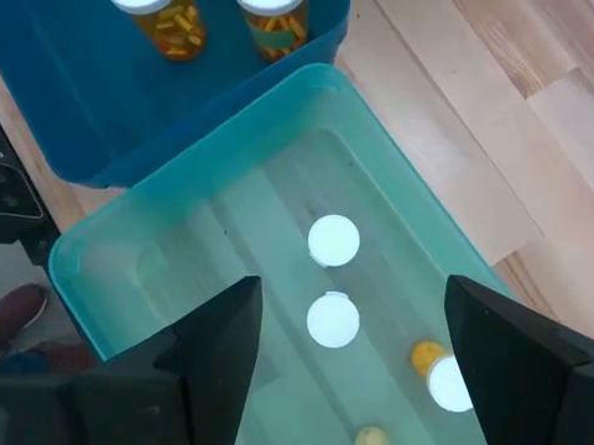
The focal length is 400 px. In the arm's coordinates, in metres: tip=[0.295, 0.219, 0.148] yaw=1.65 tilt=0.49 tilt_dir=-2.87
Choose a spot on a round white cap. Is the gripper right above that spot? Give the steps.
Round white cap: pixel (333, 236)
Spot straight below the gripper: (353, 280)
Offset right in the picture ~ -0.009 m
Offset up in the picture ~ 0.023 m
Picture right, in the arm's axes = (cos(yaw), sin(yaw)) = (cos(1.65), sin(1.65)) = (-0.079, 0.997)
Picture up, in the arm's axes = (-sin(yaw), cos(yaw)) = (-0.997, -0.079)
Move = offset right * picture right + offset up * picture up = -0.009 * (-0.079, 0.997) + 0.023 * (-0.997, -0.079) = (-0.022, -0.011) m
Goal = tip + move = (0.295, 0.219) + (-0.022, -0.011) = (0.273, 0.208) m
Length of the move = sqrt((-0.022)**2 + (-0.011)**2) = 0.025 m
Lined up (within 0.02 m)? 0.025 >= 0.02, so no
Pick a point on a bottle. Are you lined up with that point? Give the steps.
Bottle: pixel (287, 22)
Spot straight below the gripper: (353, 280)
Offset right in the picture ~ -0.037 m
Offset up in the picture ~ 0.150 m
Picture right, in the arm's axes = (cos(yaw), sin(yaw)) = (cos(1.65), sin(1.65)) = (-0.079, 0.997)
Picture up, in the arm's axes = (-sin(yaw), cos(yaw)) = (-0.997, -0.079)
Move = offset right * picture right + offset up * picture up = -0.037 * (-0.079, 0.997) + 0.150 * (-0.997, -0.079) = (-0.147, -0.049) m
Goal = tip + move = (0.295, 0.219) + (-0.147, -0.049) = (0.148, 0.170) m
Length of the move = sqrt((-0.147)**2 + (-0.049)**2) = 0.155 m
Lined up (within 0.02 m)? 0.155 >= 0.02, so no
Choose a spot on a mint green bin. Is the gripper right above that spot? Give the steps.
Mint green bin: pixel (301, 161)
Spot straight below the gripper: (353, 280)
Offset right in the picture ~ -0.035 m
Offset up in the picture ~ 0.080 m
Picture right, in the arm's axes = (cos(yaw), sin(yaw)) = (cos(1.65), sin(1.65)) = (-0.079, 0.997)
Picture up, in the arm's axes = (-sin(yaw), cos(yaw)) = (-0.997, -0.079)
Move = offset right * picture right + offset up * picture up = -0.035 * (-0.079, 0.997) + 0.080 * (-0.997, -0.079) = (-0.077, -0.041) m
Goal = tip + move = (0.295, 0.219) + (-0.077, -0.041) = (0.218, 0.178) m
Length of the move = sqrt((-0.077)**2 + (-0.041)**2) = 0.087 m
Lined up (within 0.02 m)? 0.087 >= 0.02, so no
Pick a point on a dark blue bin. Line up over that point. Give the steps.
Dark blue bin: pixel (119, 106)
Spot straight below the gripper: (353, 280)
Offset right in the picture ~ -0.166 m
Offset up in the picture ~ 0.122 m
Picture right, in the arm's axes = (cos(yaw), sin(yaw)) = (cos(1.65), sin(1.65)) = (-0.079, 0.997)
Picture up, in the arm's axes = (-sin(yaw), cos(yaw)) = (-0.997, -0.079)
Move = offset right * picture right + offset up * picture up = -0.166 * (-0.079, 0.997) + 0.122 * (-0.997, -0.079) = (-0.109, -0.175) m
Goal = tip + move = (0.295, 0.219) + (-0.109, -0.175) = (0.186, 0.044) m
Length of the move = sqrt((-0.109)**2 + (-0.175)**2) = 0.206 m
Lined up before moving (within 0.02 m)? 0.206 >= 0.02, so no
